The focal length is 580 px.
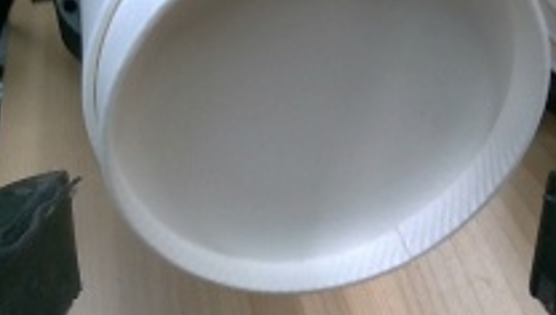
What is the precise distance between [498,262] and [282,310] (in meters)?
0.086

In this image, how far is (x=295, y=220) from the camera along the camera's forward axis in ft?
0.357

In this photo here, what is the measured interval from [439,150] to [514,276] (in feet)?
0.457

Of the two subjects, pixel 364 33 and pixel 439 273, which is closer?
pixel 364 33

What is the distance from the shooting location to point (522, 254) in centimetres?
22.8

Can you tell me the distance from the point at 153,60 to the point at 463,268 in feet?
0.590

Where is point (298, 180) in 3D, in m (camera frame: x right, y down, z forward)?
(0.004, 0.004, 0.105)

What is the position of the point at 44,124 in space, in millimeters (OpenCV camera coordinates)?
(-128, -18, 315)

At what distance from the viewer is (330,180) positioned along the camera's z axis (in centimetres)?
10.6

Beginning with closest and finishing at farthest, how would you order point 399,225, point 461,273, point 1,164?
point 399,225 → point 461,273 → point 1,164

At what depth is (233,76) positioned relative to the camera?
9.1cm

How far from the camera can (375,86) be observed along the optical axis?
0.098m

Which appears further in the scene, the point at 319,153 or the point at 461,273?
the point at 461,273

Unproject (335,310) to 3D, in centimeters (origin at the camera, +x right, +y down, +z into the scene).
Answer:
(2.2, 6.0, 22.5)

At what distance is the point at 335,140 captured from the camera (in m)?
0.102

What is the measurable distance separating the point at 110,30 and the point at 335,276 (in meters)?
0.061

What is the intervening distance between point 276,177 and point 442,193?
32mm

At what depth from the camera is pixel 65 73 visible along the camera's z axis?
33.7 cm

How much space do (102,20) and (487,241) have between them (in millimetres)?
192

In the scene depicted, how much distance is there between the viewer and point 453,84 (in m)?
0.100

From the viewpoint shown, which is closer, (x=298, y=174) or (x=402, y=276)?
(x=298, y=174)

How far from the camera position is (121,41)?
0.264 feet

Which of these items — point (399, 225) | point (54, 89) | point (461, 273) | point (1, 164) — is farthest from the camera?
point (54, 89)
